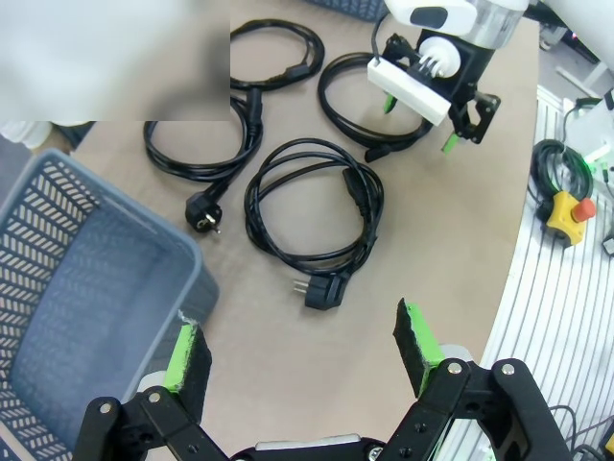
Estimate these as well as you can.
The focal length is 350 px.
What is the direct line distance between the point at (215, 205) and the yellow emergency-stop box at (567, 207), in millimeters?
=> approx. 605 millimeters
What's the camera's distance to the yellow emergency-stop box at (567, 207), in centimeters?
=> approx. 52.3 centimeters
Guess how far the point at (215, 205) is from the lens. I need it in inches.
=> approx. 14.5 inches
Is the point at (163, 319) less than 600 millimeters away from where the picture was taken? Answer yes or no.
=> yes
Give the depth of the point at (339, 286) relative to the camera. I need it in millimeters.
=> approx. 350 millimeters
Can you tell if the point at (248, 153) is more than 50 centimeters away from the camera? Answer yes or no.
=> no
